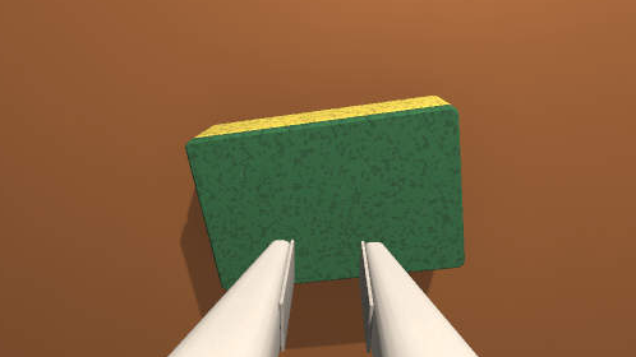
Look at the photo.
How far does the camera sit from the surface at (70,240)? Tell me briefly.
Close to 210mm.

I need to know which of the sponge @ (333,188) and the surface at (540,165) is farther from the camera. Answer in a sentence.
It would be the surface at (540,165).

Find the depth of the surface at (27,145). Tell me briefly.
Somewhere near 195mm.

